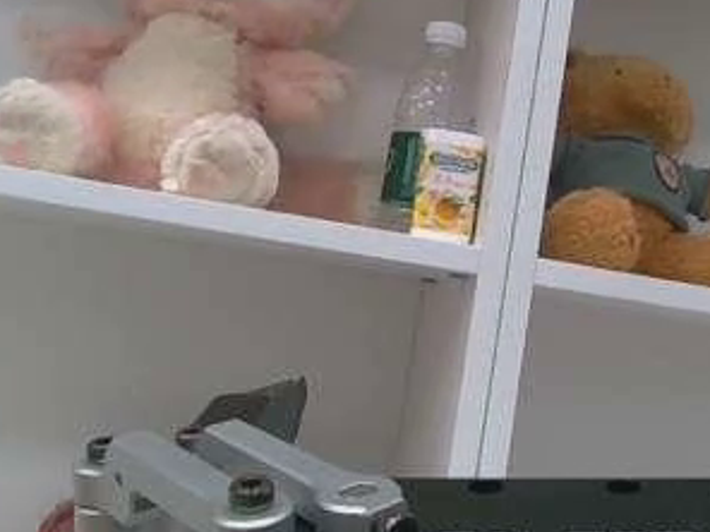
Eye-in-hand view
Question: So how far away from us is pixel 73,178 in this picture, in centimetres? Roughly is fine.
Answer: 60

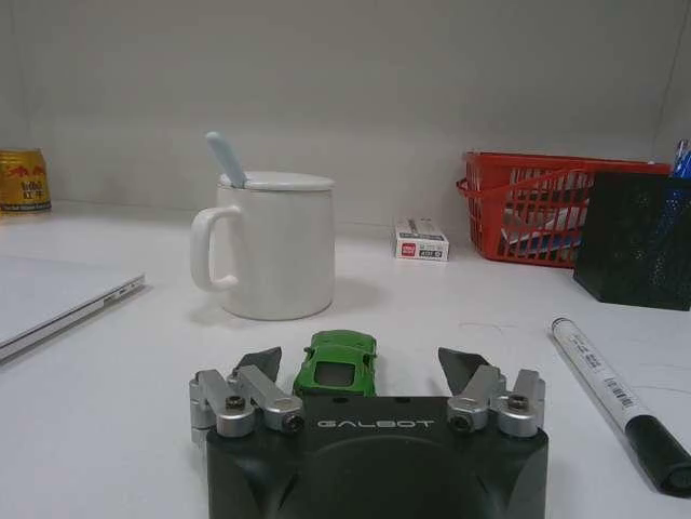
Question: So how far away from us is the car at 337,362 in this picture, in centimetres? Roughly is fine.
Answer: 20

